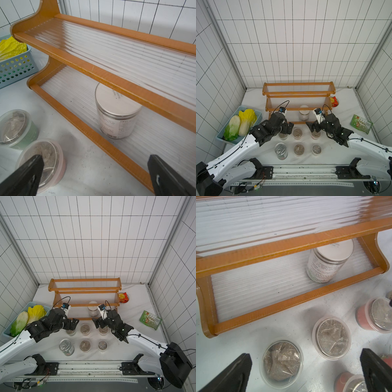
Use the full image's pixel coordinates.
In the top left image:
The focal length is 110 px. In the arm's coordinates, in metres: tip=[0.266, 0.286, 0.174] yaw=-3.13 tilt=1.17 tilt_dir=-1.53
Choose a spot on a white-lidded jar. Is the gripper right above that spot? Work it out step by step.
White-lidded jar: pixel (116, 115)
Going straight down, the gripper lands at: (102, 182)
Offset right in the picture ≈ 0.028 m
Offset up in the picture ≈ 0.072 m
Picture right, in the arm's axes = (cos(yaw), sin(yaw)) = (cos(-3.13), sin(-3.13)) = (-1.000, -0.012)
Picture up, in the arm's axes = (-sin(yaw), cos(yaw)) = (0.012, -1.000)
Move = offset right × picture right + offset up × picture up = 0.028 × (-1.000, -0.012) + 0.072 × (0.012, -1.000) = (-0.027, -0.072) m
New position = tip + move = (0.266, 0.286) + (-0.027, -0.072) = (0.239, 0.214) m
Length of the move = √((-0.027)² + (-0.072)²) = 0.077 m
Lined up (within 0.02 m)? 0.077 ≥ 0.02, so no
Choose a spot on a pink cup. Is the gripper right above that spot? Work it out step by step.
Pink cup: pixel (52, 156)
Going straight down, the gripper lands at: (102, 182)
Offset right in the picture ≈ -0.087 m
Offset up in the picture ≈ 0.030 m
Picture right, in the arm's axes = (cos(yaw), sin(yaw)) = (cos(-3.13), sin(-3.13)) = (-1.000, -0.012)
Picture up, in the arm's axes = (-sin(yaw), cos(yaw)) = (0.012, -1.000)
Move = offset right × picture right + offset up × picture up = -0.087 × (-1.000, -0.012) + 0.030 × (0.012, -1.000) = (0.087, -0.029) m
New position = tip + move = (0.266, 0.286) + (0.087, -0.029) = (0.353, 0.257) m
Length of the move = √(0.087² + (-0.029)²) = 0.092 m
Lined up (within 0.02 m)? 0.092 ≥ 0.02, so no
